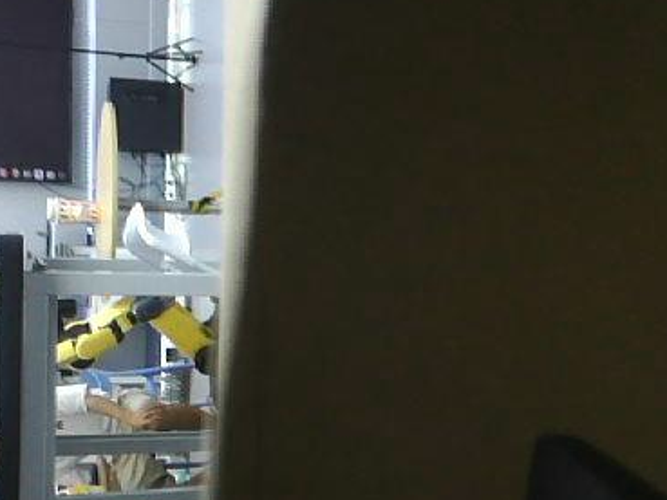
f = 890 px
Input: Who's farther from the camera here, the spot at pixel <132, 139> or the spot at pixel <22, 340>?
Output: the spot at pixel <132, 139>
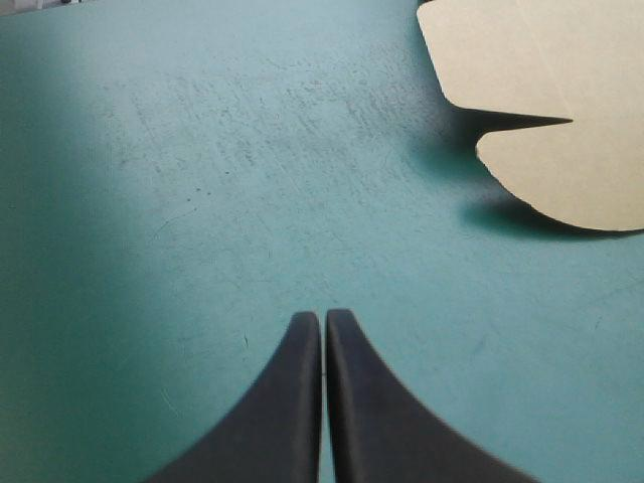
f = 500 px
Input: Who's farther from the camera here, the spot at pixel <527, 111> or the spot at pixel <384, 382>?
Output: the spot at pixel <527, 111>
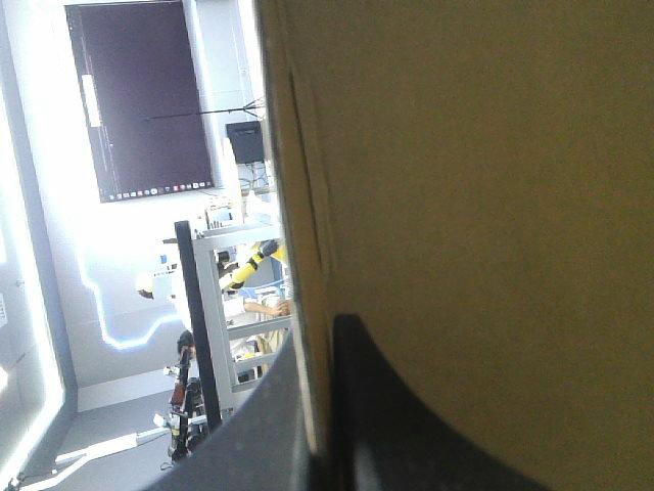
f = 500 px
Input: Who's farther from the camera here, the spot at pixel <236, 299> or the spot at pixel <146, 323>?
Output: the spot at pixel <146, 323>
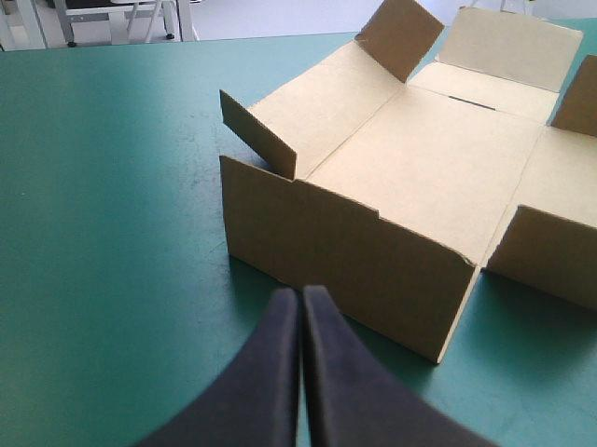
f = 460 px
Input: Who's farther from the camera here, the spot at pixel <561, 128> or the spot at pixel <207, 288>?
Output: the spot at pixel <561, 128>
